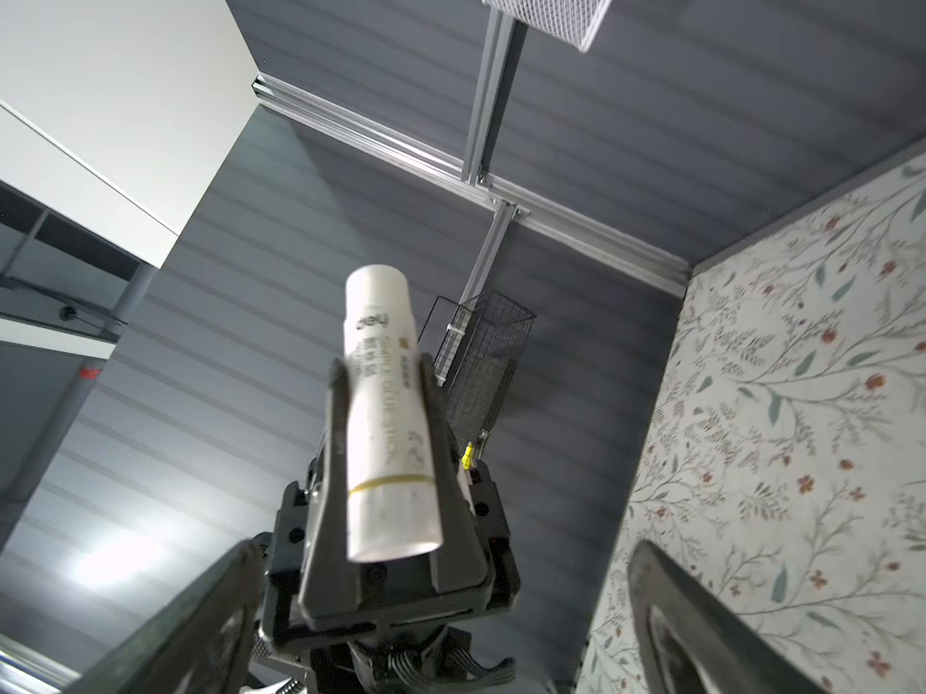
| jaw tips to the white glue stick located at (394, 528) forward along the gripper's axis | 5mm |
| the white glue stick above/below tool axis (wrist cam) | up: 4mm |
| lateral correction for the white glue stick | left |
